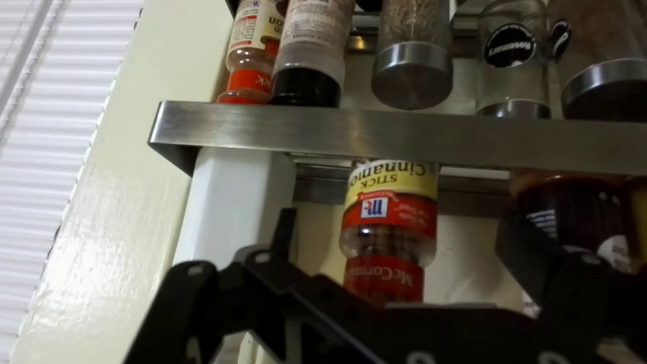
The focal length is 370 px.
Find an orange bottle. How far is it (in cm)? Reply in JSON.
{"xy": [389, 222], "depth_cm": 15.8}
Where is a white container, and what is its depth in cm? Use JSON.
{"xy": [227, 207], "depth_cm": 19.2}
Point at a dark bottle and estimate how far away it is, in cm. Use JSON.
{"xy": [571, 212], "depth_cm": 16.7}
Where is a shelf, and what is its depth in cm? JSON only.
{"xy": [344, 134], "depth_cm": 17.7}
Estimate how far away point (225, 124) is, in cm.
18.5
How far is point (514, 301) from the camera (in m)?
0.23
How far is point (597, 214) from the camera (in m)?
0.16
